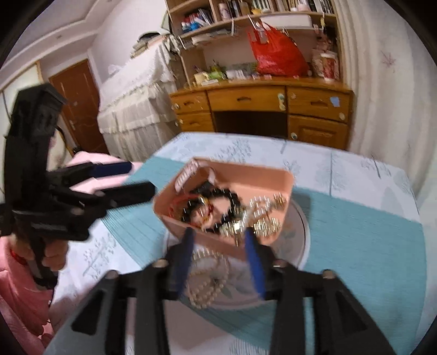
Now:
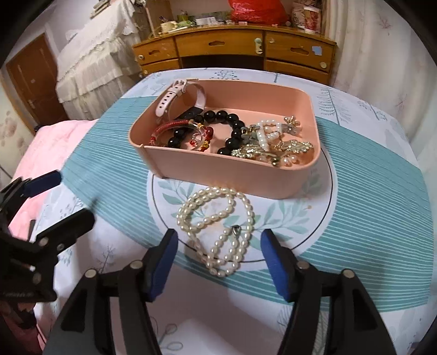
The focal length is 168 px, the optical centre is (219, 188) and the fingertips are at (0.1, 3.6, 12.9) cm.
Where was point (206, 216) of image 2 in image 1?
[198, 269]
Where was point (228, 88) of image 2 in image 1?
[233, 169]
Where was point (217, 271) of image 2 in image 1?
[196, 304]
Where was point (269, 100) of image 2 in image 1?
[264, 180]
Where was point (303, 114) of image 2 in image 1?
[289, 193]
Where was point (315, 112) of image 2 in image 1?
[309, 184]
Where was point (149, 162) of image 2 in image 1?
[166, 226]
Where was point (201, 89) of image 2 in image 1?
[212, 168]
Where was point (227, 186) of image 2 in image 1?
[216, 250]
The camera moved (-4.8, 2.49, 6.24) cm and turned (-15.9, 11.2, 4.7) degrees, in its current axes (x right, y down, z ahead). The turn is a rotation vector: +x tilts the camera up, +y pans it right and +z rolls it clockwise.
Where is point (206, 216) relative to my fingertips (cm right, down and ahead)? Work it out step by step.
Match in image 1: (198, 269)
Lens distortion: small
With the camera's turn undone = (198, 269) rotated by (15.9, -11.2, -4.7) degrees = (171, 222)
Shift in x = 171 − 206 = -35 px
Pixels from centre = 171 − 219 = -48 px
Depth = (focal length × move right − pixels from centre × move ahead) ÷ shift = (168 × (-4.8) − (-48) × 6.24) ÷ (-35) = (-806.4 − (-299.52)) ÷ (-35) = -506.88 ÷ (-35) = 14.5 cm
Right of the camera = (x − centre x) × depth ÷ focal length = (206 − 219) × 14.5 ÷ 168 = -1.1 cm
Down from the camera = (y − centre y) × depth ÷ focal length = (216 − 188) × 14.5 ÷ 168 = 2.4 cm
Offset = (right, down, depth) − fingertips = (-1.1, 2.4, 14.5) − (0.1, 3.6, 12.9) = (-1.2, -1.2, 1.6) cm
Between the fingers? no
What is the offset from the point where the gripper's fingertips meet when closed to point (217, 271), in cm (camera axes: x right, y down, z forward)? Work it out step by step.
Match in image 1: (196, 304)
Lens distortion: noticeable, but triangulation still works here
With the camera's turn undone = (196, 304) rotated by (15.9, -11.2, -4.7) degrees = (174, 250)
Shift in x = 174 − 217 = -43 px
Pixels from centre = 174 − 219 = -45 px
Depth = (focal length × move right − pixels from centre × move ahead) ÷ shift = (168 × (-4.8) − (-45) × 6.24) ÷ (-43) = (-806.4 − (-280.8)) ÷ (-43) = -525.6 ÷ (-43) = 12.2 cm
Right of the camera ≈ -0.1 cm
Down from the camera ≈ 6.6 cm
Offset = (right, down, depth) − fingertips = (-0.1, 6.6, 12.2) − (0.1, 3.6, 12.9) = (-0.2, 3.0, -0.7) cm
Between the fingers? no
